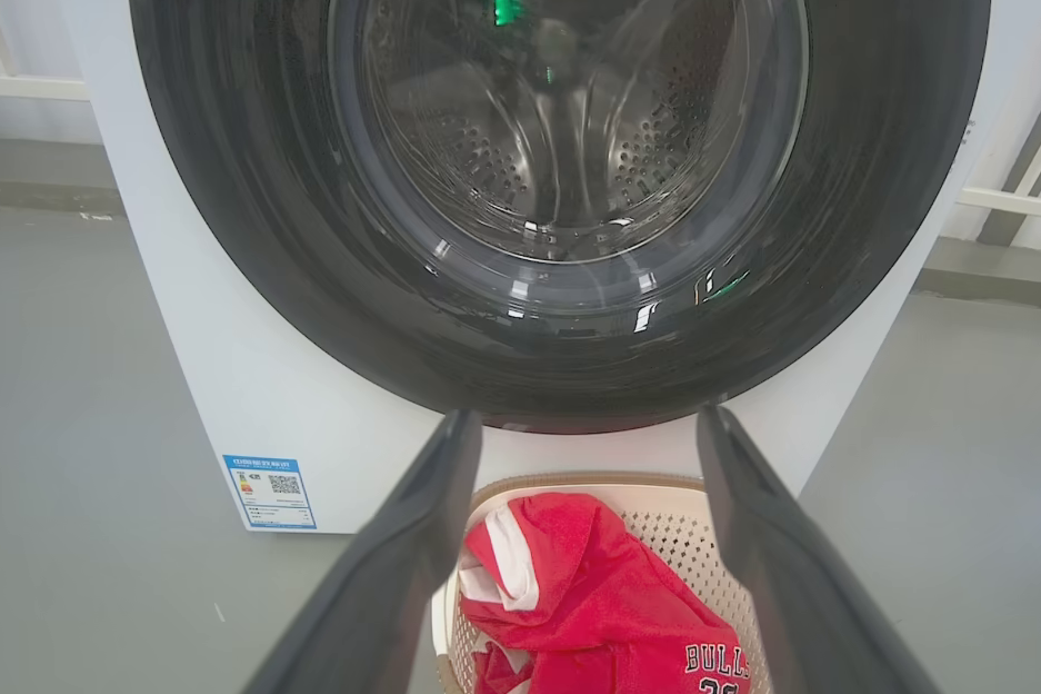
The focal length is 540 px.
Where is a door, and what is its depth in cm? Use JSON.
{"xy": [877, 169], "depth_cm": 35.4}
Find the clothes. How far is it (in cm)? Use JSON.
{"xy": [599, 615], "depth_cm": 47.6}
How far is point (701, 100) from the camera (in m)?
0.376
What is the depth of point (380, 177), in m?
0.396
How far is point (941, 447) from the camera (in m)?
0.916
